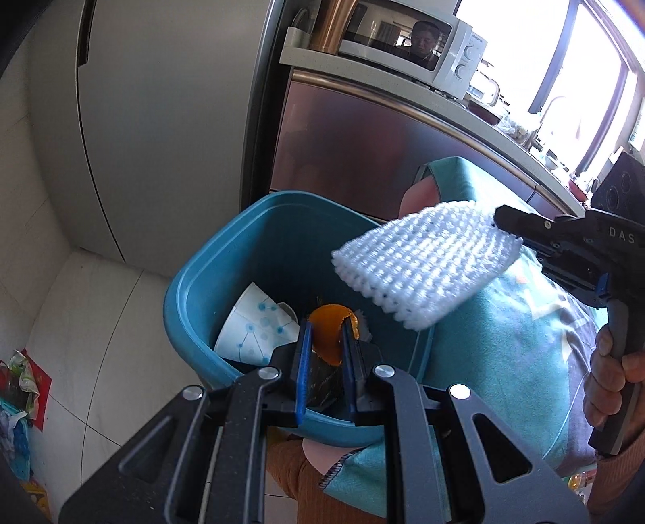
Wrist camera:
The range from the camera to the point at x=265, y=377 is 7.6 centimeters.
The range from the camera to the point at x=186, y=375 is 63.2 centimeters.
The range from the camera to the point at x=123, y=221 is 58.0 centimeters.
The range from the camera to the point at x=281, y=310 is 26.2 centimeters.
